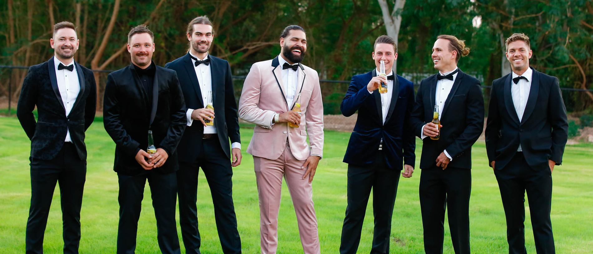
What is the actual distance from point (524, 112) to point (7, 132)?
43.9ft

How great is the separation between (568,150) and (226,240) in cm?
1364

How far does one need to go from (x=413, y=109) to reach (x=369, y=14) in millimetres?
22834

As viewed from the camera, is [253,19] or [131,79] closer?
[131,79]

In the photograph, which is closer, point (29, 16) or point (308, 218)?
point (308, 218)

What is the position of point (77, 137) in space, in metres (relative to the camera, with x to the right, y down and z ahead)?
(-1.86, 0.09, 4.87)

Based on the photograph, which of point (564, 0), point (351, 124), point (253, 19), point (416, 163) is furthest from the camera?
point (253, 19)

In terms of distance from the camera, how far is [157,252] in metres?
5.77

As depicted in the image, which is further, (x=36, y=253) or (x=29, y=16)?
(x=29, y=16)

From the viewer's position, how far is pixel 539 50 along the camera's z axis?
66.3 feet

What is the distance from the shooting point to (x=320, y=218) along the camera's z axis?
7488 millimetres

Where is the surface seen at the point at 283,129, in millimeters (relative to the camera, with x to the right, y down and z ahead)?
(-112, 22, 4965)

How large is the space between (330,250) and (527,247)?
218 cm

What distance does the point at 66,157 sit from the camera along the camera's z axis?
4.84 m

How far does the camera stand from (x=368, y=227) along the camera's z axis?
7.14 m

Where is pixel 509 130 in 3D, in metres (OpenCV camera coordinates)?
(1.86, 0.03, 5.02)

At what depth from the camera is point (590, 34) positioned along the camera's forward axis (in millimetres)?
20703

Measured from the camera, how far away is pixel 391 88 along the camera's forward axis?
17.3 feet

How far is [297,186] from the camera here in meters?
4.98

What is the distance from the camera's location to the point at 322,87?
73.0 ft

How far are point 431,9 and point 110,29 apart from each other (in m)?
11.9

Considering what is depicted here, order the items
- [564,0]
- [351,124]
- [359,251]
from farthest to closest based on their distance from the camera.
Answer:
[351,124] > [564,0] > [359,251]

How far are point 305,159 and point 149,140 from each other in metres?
1.34
